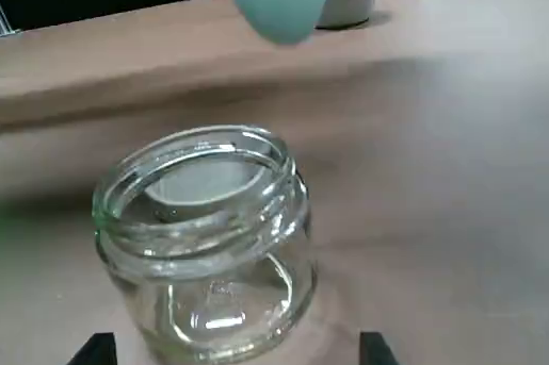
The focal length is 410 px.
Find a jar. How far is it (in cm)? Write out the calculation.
Location: (237, 300)
Opposite edges: (165, 138), (262, 351)
Size in pixels = √((262 − 165)² + (351 − 138)²) = 234 px
Physical size ≈ 10.2 cm
Distance from the camera = focal length × physical size / size in pixels = 410 × 10.2 / 234 = 17.9 cm
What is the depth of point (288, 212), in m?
0.151
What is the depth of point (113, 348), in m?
0.137
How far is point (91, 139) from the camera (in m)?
0.385
